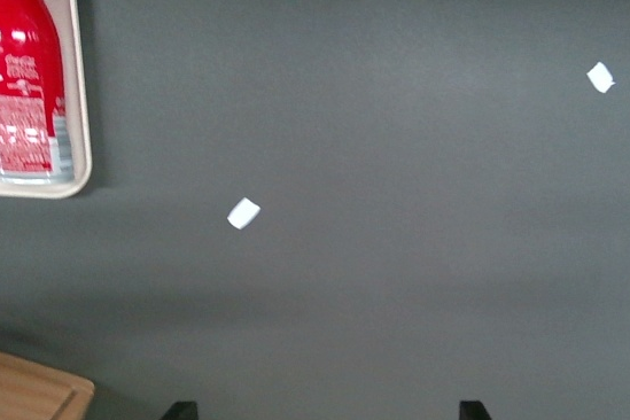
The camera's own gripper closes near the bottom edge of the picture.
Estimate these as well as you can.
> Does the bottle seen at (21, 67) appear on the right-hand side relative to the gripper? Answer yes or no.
no
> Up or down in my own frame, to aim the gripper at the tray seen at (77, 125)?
up
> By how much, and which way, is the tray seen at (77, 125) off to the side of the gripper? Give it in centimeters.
left: 22.7 centimeters
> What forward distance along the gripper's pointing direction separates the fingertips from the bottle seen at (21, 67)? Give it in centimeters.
19.5 centimeters
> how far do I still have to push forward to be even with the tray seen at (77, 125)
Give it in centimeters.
23.9 centimeters
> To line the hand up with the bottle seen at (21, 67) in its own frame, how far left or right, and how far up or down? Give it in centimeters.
left: 23.8 centimeters; up: 17.2 centimeters
